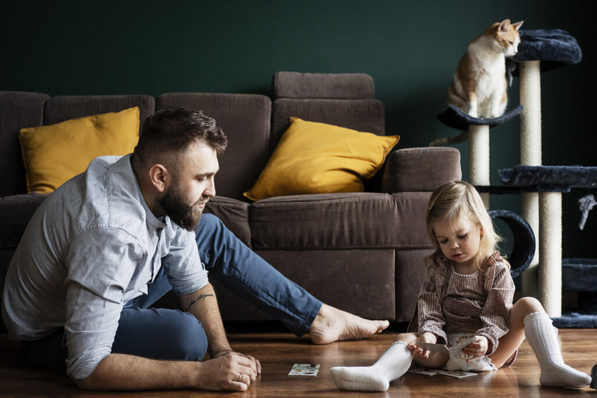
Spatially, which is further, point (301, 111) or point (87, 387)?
point (301, 111)

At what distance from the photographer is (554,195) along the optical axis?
2.11m

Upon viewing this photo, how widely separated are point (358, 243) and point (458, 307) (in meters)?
0.56

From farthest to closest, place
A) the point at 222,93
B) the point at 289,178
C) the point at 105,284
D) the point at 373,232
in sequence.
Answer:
the point at 222,93 > the point at 289,178 > the point at 373,232 > the point at 105,284

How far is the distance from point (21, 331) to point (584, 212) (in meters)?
2.04

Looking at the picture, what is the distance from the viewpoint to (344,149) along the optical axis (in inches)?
98.7

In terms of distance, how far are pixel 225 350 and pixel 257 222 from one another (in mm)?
698

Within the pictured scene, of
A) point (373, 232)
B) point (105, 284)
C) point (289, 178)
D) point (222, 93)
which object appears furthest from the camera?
point (222, 93)

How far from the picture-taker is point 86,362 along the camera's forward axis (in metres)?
1.17

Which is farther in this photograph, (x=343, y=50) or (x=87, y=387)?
(x=343, y=50)

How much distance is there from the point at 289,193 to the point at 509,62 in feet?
4.14

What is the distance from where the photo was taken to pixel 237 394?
1.29 m

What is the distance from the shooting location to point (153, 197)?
4.12ft

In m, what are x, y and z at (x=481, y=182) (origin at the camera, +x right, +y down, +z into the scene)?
(0.87, -0.08, 2.52)

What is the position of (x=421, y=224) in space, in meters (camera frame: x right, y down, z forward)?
(0.46, 0.10, 2.00)

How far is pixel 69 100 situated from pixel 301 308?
1.90 meters

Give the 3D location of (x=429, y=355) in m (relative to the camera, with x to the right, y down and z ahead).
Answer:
(0.36, 0.43, 1.47)

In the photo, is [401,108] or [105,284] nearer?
[105,284]

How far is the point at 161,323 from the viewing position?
139 cm

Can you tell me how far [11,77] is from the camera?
3.11 m

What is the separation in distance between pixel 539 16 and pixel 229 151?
75.7 inches

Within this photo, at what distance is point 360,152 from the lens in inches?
99.1

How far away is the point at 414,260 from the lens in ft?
6.57
